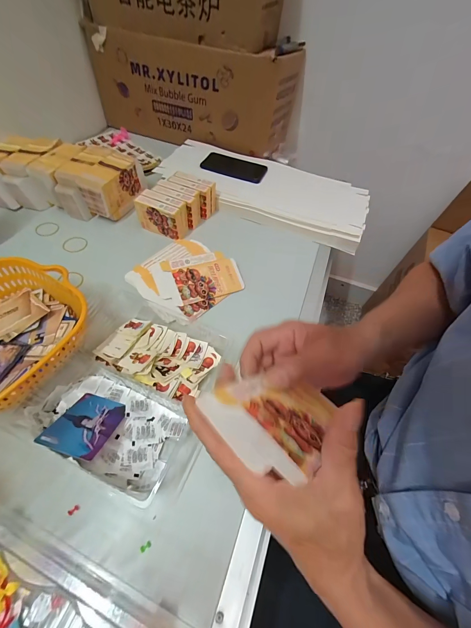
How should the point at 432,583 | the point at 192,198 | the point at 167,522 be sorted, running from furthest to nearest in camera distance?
the point at 192,198
the point at 167,522
the point at 432,583

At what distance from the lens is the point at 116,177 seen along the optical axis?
20.93 inches

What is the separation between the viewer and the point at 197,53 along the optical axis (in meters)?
0.64

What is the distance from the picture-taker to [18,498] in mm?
294

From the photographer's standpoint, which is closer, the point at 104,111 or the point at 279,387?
the point at 279,387

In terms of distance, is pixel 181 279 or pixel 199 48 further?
pixel 199 48

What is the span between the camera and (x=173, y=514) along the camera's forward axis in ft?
0.97

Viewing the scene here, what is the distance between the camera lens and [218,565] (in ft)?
0.85

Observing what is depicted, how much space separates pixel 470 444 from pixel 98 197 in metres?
0.64

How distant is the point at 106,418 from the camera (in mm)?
320

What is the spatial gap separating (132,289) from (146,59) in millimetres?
633

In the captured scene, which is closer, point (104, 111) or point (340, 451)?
point (340, 451)

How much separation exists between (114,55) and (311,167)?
67.7 cm

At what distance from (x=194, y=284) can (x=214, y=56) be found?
591mm

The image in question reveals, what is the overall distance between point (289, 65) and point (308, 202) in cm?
34.3

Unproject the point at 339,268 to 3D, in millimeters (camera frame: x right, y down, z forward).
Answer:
(510, -224, 1302)

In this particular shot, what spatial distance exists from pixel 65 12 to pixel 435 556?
47.64 inches

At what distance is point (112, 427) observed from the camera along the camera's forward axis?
1.023 feet

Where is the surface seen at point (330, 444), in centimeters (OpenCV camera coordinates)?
(6.4, 8.8, 17.9)

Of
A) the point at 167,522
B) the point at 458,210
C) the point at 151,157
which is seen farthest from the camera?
the point at 458,210

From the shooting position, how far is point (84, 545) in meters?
0.28

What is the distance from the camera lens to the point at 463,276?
275mm

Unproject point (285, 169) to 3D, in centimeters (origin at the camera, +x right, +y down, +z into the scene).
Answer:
(13.2, -38.4, 70.3)
